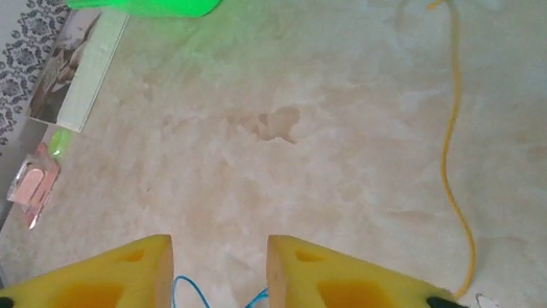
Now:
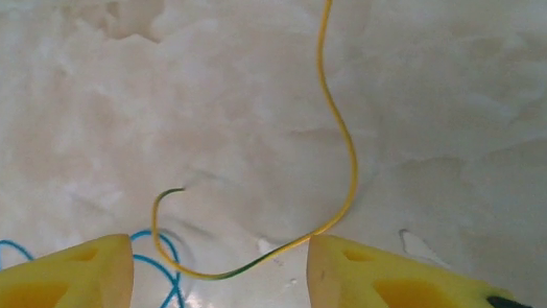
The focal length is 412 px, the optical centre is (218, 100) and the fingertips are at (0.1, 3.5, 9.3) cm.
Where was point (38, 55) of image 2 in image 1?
[208, 150]
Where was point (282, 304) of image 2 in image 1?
out of view
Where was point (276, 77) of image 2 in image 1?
[379, 171]
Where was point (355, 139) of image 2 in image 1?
[436, 220]
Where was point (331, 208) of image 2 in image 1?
[420, 272]
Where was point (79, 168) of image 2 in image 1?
[233, 234]
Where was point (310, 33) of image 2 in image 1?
[405, 139]
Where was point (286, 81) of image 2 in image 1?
[386, 174]
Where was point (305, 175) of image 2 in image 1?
[399, 246]
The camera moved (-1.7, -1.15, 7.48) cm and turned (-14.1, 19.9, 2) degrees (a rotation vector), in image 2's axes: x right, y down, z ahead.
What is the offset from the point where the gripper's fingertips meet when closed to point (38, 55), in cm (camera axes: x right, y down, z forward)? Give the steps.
Same point in image 1: (208, 150)
Lens distortion: small, but the parallax is too slight for a reliable depth
Depth by eye: about 24.1 cm
Right of the camera = (x - centre x) * depth / focal length = (38 - 218) * 24.1 / 412 = -10.5 cm
Down from the camera = (y - centre y) * depth / focal length = (55 - 100) * 24.1 / 412 = -2.6 cm
Offset = (right, down, depth) - fingertips = (-10.5, -2.6, 24.1) - (0.1, 3.5, 9.3) = (-10.6, -6.1, 14.8) cm
Would closing now pinch that exact spot? no
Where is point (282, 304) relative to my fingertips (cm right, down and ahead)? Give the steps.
Same point in image 1: out of view, so can't triangulate
Depth by eye: about 14.6 cm
Right of the camera = (x - centre x) * depth / focal length = (282 - 218) * 14.6 / 412 = 2.3 cm
Down from the camera = (y - centre y) * depth / focal length = (304 - 100) * 14.6 / 412 = 7.2 cm
Offset = (right, down, depth) - fingertips = (2.3, 7.2, 14.6) - (0.1, 3.5, 9.3) = (2.2, 3.7, 5.3) cm
Would closing now pinch that exact spot? no
